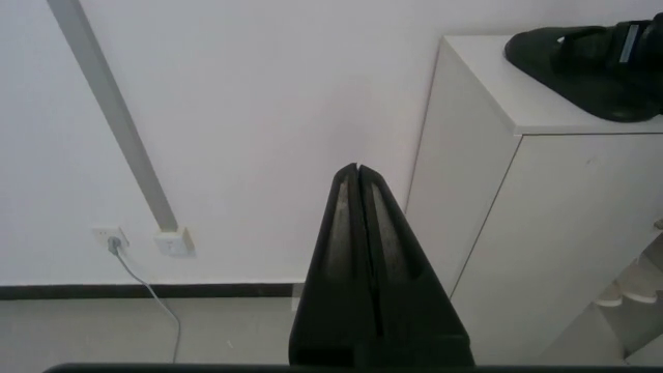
In this image, the depth of the spot at (427, 47) is roughly 59 centimeters.
Measured from the camera, the spot at (252, 145) is 71 centimeters away.
The estimated depth of the spot at (611, 126) from the camera is 35 centimeters.
The range from the camera to the spot at (467, 172) is 47 centimeters.
Looking through the camera, the spot at (362, 104) is about 65 centimeters away.
The spot at (274, 325) appears at a camera distance of 101 centimeters.
